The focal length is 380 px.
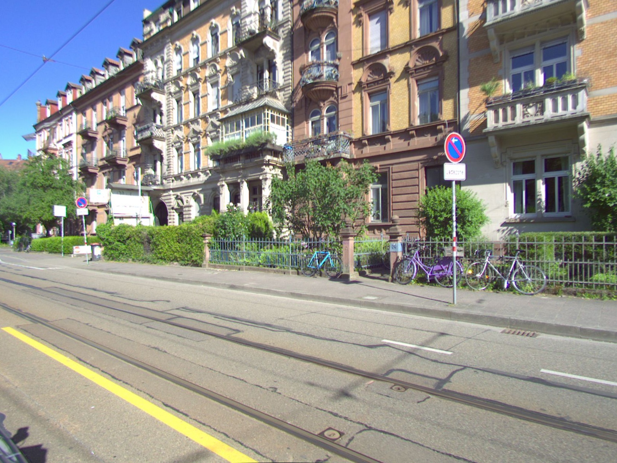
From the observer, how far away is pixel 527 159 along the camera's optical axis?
576 inches

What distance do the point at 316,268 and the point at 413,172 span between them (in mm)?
7213

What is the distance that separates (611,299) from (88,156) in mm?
43419

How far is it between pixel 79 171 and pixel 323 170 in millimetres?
34483

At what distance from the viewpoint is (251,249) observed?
16961mm

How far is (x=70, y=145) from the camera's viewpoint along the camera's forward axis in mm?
41349

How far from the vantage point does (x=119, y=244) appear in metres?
21.6

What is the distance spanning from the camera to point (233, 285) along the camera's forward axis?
11.5 metres

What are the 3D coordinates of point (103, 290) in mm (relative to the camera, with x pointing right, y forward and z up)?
(-5998, 10923, -1667)

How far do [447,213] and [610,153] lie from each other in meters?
6.63

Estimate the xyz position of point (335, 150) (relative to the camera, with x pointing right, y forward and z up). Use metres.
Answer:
(1.28, 18.50, 3.77)

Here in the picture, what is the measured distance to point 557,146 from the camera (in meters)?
13.9

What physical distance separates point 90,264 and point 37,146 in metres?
37.9

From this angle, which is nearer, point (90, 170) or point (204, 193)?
point (204, 193)

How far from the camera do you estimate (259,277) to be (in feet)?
43.7

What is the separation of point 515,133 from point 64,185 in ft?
126

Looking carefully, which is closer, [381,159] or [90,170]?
[381,159]

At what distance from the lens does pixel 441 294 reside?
29.7ft

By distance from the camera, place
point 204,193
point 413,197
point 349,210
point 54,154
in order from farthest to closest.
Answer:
point 54,154
point 204,193
point 413,197
point 349,210

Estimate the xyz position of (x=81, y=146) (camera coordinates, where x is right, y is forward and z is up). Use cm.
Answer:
(-2441, 4011, 890)

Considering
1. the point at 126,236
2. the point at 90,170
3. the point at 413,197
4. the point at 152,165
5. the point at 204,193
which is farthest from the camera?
the point at 90,170

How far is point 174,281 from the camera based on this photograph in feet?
44.2

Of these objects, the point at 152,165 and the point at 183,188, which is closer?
the point at 183,188
